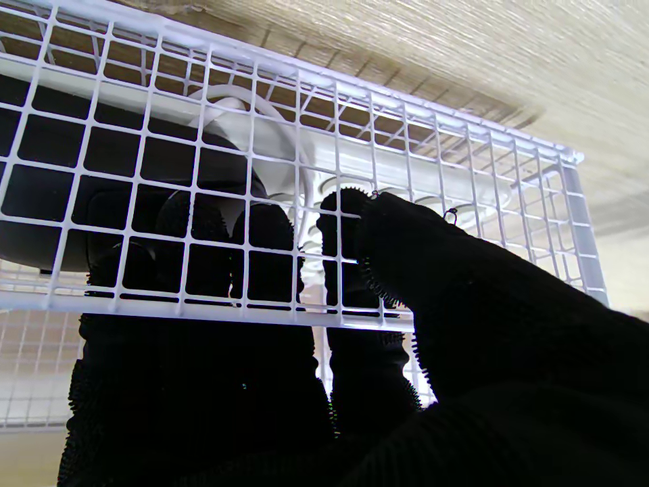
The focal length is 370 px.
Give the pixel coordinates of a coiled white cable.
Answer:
[247, 122]

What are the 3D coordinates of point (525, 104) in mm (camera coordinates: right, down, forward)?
(88, -61, 165)

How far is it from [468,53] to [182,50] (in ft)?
0.331

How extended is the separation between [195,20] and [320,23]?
1.63 inches

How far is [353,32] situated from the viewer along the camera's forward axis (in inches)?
5.00

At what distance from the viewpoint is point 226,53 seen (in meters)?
0.123

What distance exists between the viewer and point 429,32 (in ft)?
0.418

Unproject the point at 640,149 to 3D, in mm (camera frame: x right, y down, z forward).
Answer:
(168, -50, 202)

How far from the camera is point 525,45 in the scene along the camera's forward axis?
133 millimetres

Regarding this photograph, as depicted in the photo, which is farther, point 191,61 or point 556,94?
point 556,94

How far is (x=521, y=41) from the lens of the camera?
0.432ft

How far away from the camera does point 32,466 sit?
335mm

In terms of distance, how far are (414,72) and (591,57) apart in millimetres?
63

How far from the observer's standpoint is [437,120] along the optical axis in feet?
0.507

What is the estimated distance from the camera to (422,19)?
0.400 feet

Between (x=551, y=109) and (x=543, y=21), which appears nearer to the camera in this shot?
(x=543, y=21)

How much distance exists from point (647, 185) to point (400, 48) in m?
0.213
